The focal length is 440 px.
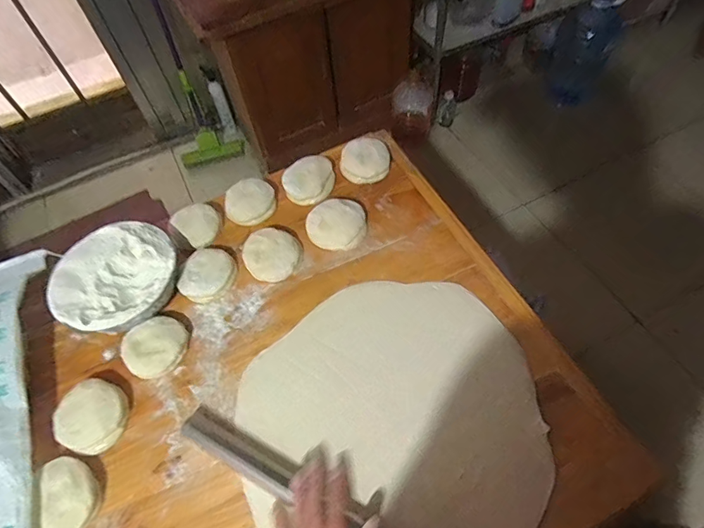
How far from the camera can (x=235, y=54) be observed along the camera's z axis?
1543mm

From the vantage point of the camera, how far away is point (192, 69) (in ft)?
6.575

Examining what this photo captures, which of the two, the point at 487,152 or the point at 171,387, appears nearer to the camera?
the point at 171,387

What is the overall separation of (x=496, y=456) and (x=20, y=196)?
8.198 feet

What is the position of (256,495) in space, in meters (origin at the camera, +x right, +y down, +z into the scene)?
(-0.125, 0.301, 0.573)

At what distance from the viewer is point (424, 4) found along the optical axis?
1.859 metres

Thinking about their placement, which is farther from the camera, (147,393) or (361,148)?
(361,148)

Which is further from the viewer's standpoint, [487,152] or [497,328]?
[487,152]

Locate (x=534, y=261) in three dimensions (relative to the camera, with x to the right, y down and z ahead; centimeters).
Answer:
(77.0, -0.9, 185.9)

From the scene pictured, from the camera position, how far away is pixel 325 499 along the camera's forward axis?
539 mm

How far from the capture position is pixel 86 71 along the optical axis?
6.946 feet

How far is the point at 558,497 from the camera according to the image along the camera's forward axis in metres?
0.555

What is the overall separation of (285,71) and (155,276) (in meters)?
1.197

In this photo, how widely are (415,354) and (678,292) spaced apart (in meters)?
1.629

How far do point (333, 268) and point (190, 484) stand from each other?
1.242 feet

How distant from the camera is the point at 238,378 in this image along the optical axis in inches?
26.55

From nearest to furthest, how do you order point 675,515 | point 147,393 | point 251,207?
point 147,393, point 251,207, point 675,515

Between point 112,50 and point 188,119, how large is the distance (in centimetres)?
41.6

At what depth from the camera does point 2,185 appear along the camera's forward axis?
2108 mm

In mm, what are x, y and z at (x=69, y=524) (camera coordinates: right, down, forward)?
(-363, 335, 567)

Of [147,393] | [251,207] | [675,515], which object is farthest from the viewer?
[675,515]

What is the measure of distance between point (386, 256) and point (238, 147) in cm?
155.9

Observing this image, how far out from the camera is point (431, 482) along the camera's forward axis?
576 millimetres
